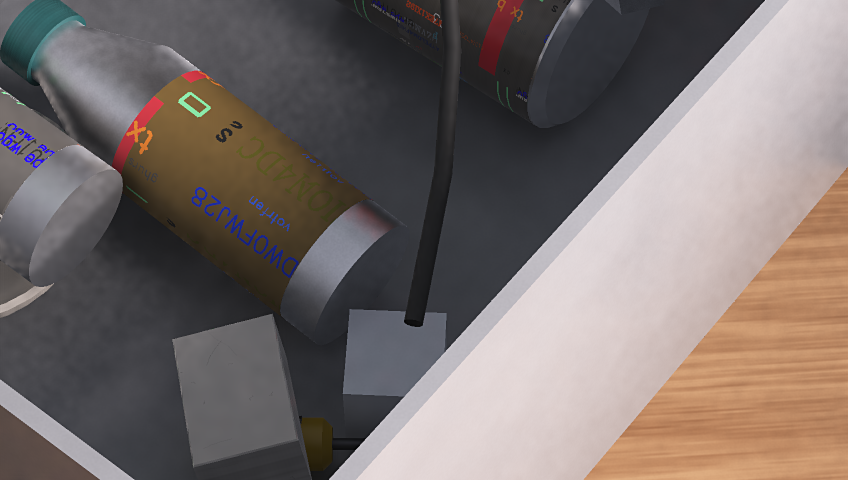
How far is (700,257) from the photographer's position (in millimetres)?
759

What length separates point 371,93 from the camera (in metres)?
0.876

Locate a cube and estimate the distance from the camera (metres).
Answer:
(385, 363), 0.775 metres

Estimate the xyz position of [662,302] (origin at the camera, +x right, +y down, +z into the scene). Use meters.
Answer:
(0.076, 0.020, 0.751)

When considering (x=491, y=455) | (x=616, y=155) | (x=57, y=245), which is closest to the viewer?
(x=491, y=455)

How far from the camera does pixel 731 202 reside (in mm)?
754

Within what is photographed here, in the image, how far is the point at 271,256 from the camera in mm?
781

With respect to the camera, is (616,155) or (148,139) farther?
(616,155)

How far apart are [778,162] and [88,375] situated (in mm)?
246

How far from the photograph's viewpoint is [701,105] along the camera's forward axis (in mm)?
670

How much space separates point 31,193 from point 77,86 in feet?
0.190

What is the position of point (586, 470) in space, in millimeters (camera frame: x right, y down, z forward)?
(54, 77, 787)

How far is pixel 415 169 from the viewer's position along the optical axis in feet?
2.811

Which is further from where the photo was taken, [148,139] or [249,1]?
[249,1]

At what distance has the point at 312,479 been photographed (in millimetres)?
788

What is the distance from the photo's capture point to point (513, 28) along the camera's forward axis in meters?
0.815

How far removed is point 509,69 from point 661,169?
0.159 meters

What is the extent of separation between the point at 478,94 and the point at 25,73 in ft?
0.549
